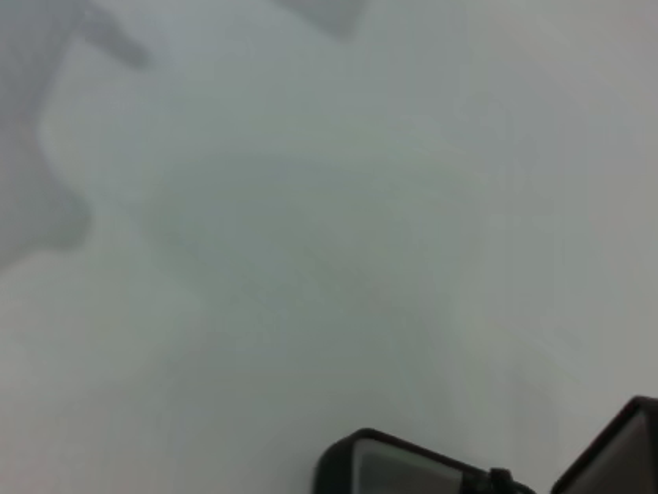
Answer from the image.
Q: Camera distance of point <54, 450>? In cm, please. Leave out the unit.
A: 21.6
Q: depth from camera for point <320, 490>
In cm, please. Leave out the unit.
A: 24.6
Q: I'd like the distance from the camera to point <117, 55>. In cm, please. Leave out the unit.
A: 28.6
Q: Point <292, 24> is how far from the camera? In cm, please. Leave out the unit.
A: 34.5
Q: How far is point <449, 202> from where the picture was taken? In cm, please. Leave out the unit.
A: 35.5
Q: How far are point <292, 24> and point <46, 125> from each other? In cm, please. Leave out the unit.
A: 11.7
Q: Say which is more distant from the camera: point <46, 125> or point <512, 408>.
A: point <512, 408>
